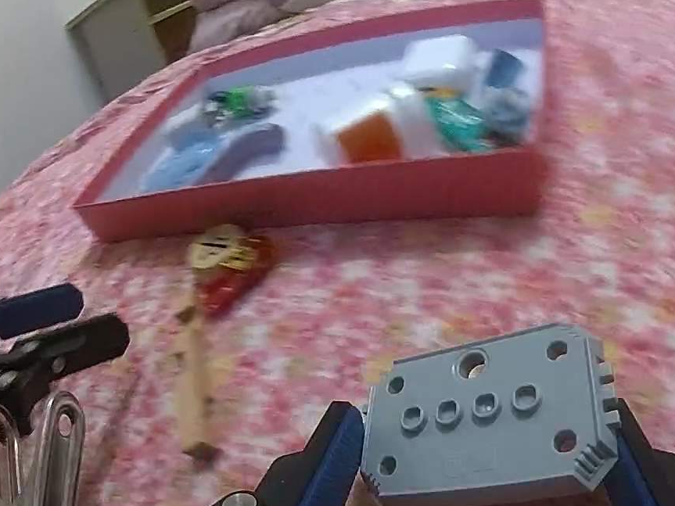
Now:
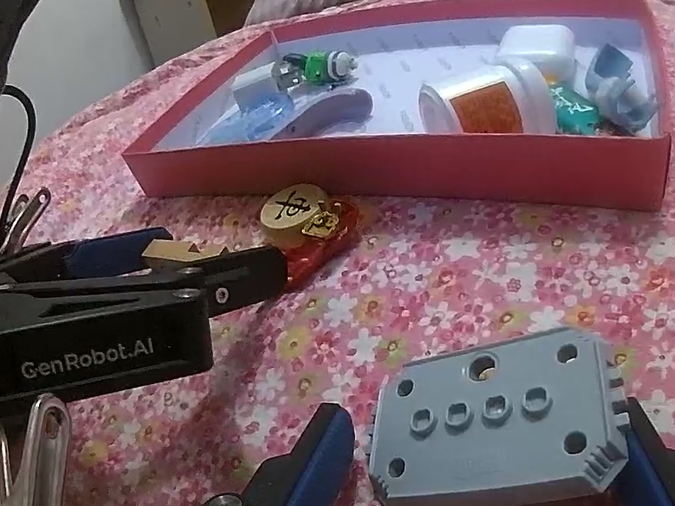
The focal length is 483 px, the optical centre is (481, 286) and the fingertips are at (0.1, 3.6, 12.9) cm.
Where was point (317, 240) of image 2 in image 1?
[238, 272]
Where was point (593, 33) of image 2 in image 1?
[497, 37]
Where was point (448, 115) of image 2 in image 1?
[336, 149]
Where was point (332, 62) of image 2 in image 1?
[252, 98]
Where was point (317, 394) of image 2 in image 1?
[244, 412]
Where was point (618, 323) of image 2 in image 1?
[491, 327]
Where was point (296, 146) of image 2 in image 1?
[216, 190]
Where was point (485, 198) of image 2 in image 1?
[379, 219]
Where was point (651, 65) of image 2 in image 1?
[542, 67]
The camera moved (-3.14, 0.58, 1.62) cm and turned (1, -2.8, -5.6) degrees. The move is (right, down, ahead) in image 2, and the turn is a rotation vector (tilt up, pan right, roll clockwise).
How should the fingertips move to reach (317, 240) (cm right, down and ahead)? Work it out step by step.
Same point in image 1: (238, 272)
Lens distortion: too large to triangulate
Estimated depth ≈ 16.7 cm
Right of the camera ≈ -5.9 cm
Down from the camera ≈ -1.7 cm
From the fingertips = (right, down, depth) - fingertips = (-5.9, -1.7, 16.7) - (0.1, 3.6, 12.9) = (-6.0, -5.3, 3.8) cm
Between the fingers? no
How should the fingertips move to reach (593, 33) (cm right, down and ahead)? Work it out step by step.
Same point in image 1: (497, 37)
Lens distortion: too large to triangulate
Estimated depth ≈ 26.4 cm
Right of the camera ≈ 6.9 cm
Down from the camera ≈ -15.7 cm
From the fingertips = (right, down, depth) - fingertips = (6.9, -15.7, 26.4) - (0.1, 3.6, 12.9) = (6.8, -19.3, 13.5) cm
Between the fingers? no
